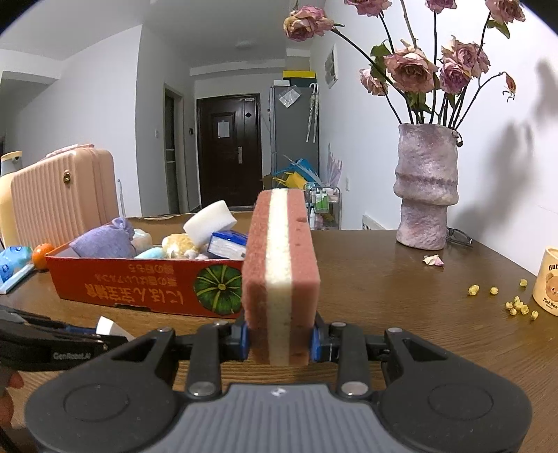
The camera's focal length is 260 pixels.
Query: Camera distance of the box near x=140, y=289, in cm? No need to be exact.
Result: Roughly 26 cm from the viewpoint.
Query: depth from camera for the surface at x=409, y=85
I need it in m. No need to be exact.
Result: It's roughly 0.27 m from the lens.
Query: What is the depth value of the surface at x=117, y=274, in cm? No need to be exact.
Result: 26 cm, roughly.
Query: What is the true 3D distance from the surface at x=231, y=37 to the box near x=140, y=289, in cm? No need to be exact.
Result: My estimate is 383 cm.
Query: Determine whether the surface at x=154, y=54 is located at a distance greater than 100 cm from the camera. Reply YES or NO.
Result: YES
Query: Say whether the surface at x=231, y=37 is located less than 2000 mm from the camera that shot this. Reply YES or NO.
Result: NO
